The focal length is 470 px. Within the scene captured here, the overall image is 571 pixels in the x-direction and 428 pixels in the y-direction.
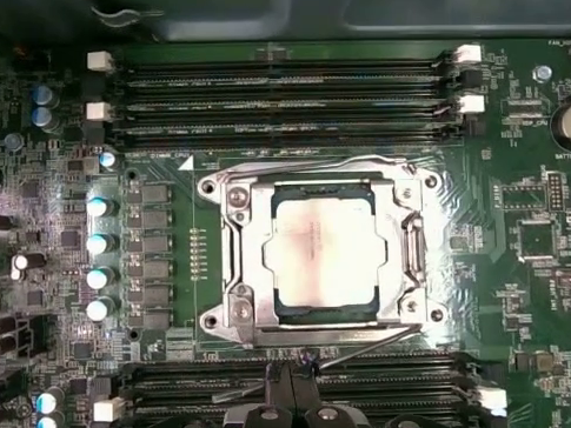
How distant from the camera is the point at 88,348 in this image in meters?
0.189

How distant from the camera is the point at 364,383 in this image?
194 mm

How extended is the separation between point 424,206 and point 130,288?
0.421 ft

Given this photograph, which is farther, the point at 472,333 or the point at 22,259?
the point at 472,333

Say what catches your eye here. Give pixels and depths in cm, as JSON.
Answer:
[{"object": "green motherboard", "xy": [545, 253], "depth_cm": 20.5}, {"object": "metal-framed socket", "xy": [240, 265], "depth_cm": 19.2}, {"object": "cpu", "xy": [324, 253], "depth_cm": 19.0}]

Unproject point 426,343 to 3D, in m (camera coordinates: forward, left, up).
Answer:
(0.199, -0.059, -0.054)

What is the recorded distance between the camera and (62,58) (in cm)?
19.3

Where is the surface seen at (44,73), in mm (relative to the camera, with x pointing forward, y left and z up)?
(192, 104, 60)

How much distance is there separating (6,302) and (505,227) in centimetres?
21.3

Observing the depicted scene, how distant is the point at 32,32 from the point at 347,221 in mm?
149

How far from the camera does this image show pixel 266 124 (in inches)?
7.75

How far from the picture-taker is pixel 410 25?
194 millimetres

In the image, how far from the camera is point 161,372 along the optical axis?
0.623 ft

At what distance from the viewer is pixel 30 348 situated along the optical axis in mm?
177

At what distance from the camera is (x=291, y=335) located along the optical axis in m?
0.194

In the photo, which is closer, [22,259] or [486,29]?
[22,259]

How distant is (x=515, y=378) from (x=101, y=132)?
197 mm
